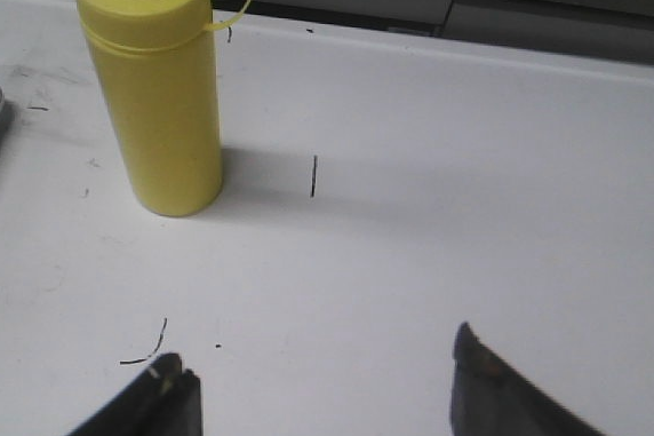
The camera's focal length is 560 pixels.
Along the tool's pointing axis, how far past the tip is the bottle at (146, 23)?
16.9 centimetres
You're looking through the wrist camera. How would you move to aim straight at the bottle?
left: 7.7 centimetres, up: 7.1 centimetres
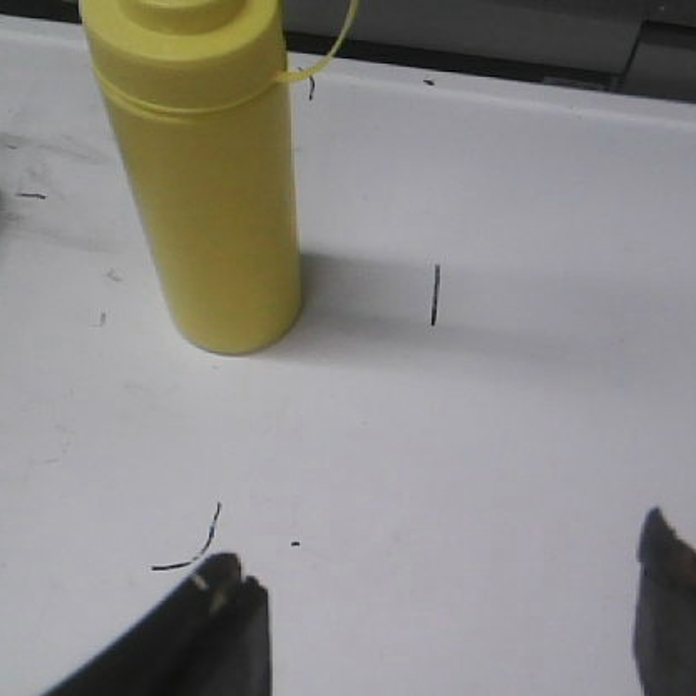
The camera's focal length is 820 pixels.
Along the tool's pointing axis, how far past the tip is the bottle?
16.8 centimetres
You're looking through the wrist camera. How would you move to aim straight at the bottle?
left: 7.7 centimetres, up: 7.1 centimetres
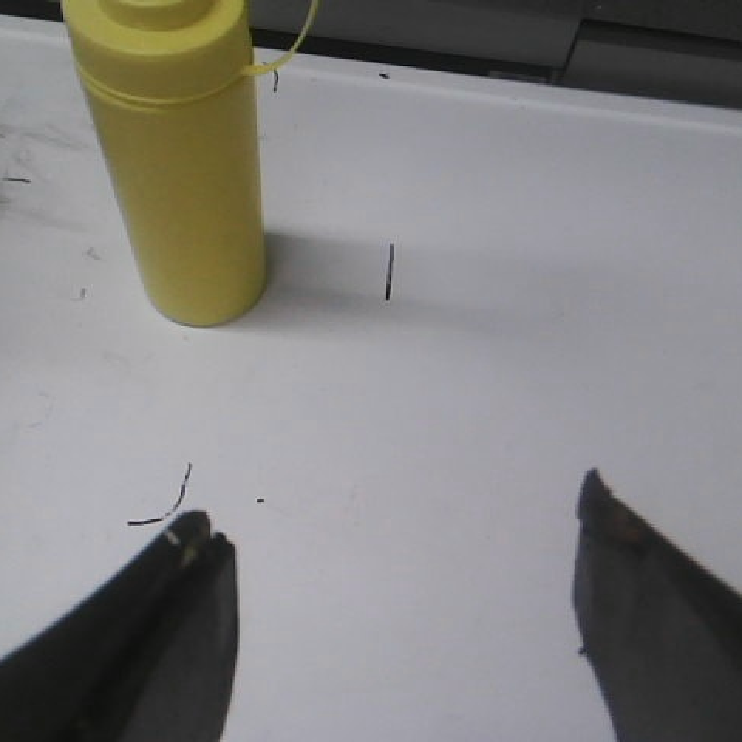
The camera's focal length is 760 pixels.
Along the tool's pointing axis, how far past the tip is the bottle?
17.0 centimetres
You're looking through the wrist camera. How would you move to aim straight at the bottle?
left: 7.7 centimetres, up: 6.9 centimetres
